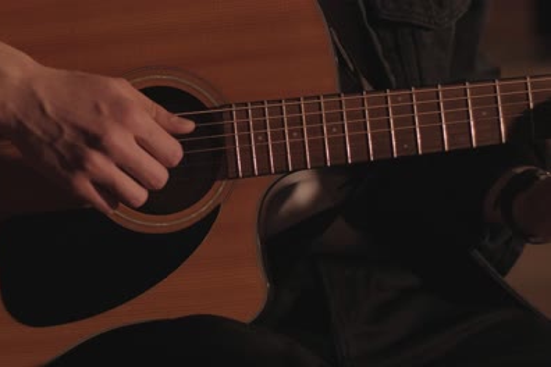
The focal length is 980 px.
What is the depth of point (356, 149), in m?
0.75
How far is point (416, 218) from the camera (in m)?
0.82
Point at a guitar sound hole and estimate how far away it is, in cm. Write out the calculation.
Position in the image: (194, 157)
Endpoints: (184, 209), (191, 95)
Span in the image = sqrt((191 - 184)**2 + (209 - 95)**2) = 114 px
True span ~ 8.8 cm
Depth = focal length * true span / span in the image = 980 * 8.8 / 114 = 75.6 cm
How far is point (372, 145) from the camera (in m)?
0.75
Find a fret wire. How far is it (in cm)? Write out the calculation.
Position in the image: (252, 138)
Endpoints: (249, 102), (256, 174)
Span in the image = sqrt((256 - 249)**2 + (174 - 102)**2) = 72 px
True span ~ 5.5 cm
Depth = focal length * true span / span in the image = 980 * 5.5 / 72 = 74.9 cm
